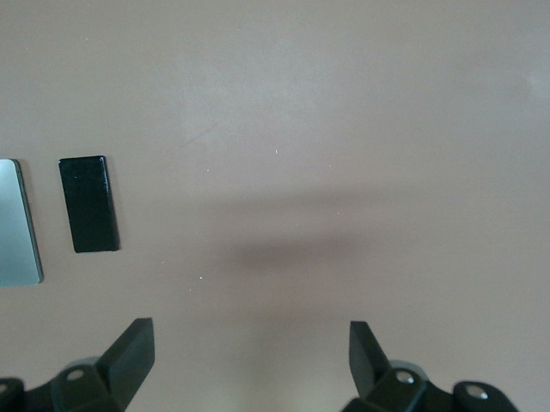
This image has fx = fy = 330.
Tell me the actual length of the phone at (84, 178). 6.1 inches
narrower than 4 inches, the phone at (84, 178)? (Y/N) Y
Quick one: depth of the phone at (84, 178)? 21.0 inches
